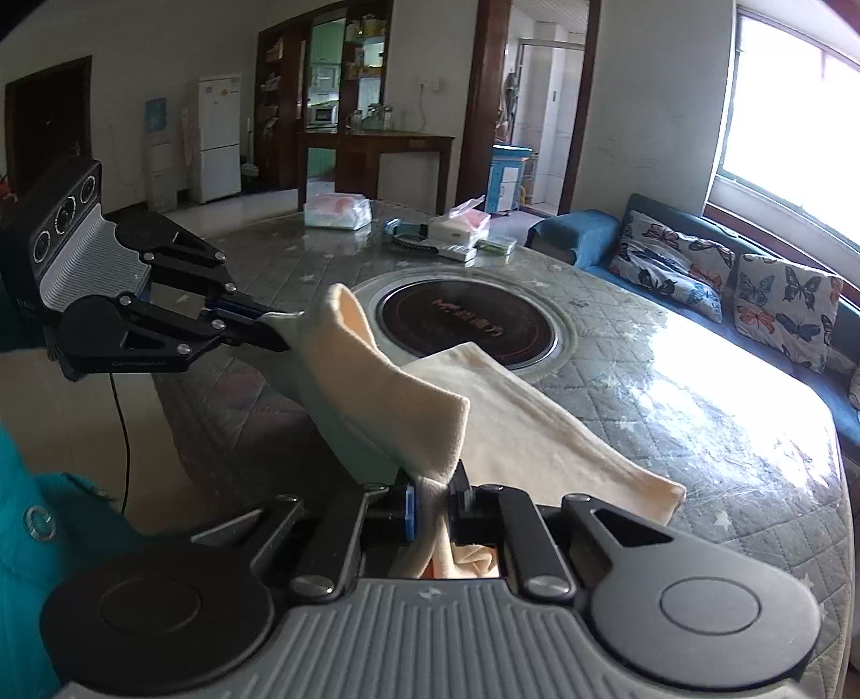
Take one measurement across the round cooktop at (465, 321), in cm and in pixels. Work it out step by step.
Real span ~ 24.7 cm
Edge pixels: (376, 309), (555, 333)
Span in pixels = sqrt((555 - 376)**2 + (333 - 309)**2) = 181 px
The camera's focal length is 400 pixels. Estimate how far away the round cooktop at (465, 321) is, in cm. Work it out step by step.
Depth = focal length * real span / span in pixels = 400 * 24.7 / 181 = 54.6 cm
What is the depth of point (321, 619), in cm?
4.8
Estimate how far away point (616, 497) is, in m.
0.297
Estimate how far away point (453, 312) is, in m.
0.544
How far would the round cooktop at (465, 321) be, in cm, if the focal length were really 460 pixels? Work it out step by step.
Depth = focal length * real span / span in pixels = 460 * 24.7 / 181 = 62.8 cm
